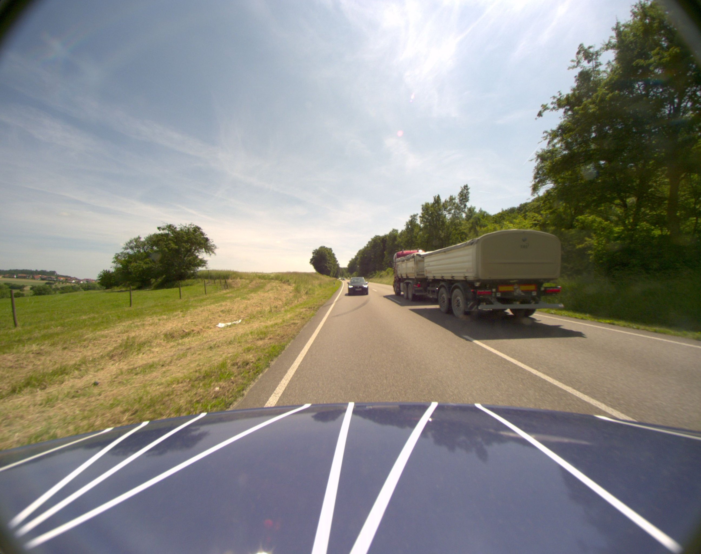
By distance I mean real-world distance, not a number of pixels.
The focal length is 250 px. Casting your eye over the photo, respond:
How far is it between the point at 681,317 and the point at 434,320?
24.3 ft

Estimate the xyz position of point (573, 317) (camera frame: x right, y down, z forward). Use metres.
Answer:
(5.73, 0.97, 6.37)

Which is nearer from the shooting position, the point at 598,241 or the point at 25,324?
the point at 598,241

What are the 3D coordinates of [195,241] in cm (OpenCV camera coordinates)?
(-2494, -606, 3923)

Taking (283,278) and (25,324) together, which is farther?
(283,278)

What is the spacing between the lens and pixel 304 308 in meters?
13.2

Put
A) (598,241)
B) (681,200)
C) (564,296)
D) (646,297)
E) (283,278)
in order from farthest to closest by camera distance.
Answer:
(283,278)
(681,200)
(646,297)
(564,296)
(598,241)

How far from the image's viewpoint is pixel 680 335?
296 inches

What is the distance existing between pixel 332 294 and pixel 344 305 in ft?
24.8

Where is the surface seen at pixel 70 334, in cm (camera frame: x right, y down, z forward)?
(-985, 192, 862)

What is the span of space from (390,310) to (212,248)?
4688 cm

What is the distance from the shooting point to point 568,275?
4.78 metres

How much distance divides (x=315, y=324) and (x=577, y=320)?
24.5 feet

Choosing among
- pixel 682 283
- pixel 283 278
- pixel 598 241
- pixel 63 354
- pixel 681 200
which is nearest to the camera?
pixel 598 241

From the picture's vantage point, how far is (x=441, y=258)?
31.2 feet

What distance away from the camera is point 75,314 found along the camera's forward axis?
1389 cm

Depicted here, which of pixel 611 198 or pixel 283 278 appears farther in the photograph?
pixel 283 278

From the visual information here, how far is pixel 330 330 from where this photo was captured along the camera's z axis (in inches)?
312

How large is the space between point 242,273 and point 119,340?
2725cm

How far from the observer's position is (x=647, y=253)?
471cm

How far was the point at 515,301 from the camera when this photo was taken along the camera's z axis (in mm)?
6049

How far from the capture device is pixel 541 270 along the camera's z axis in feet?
15.2

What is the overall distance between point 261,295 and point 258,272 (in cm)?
2434
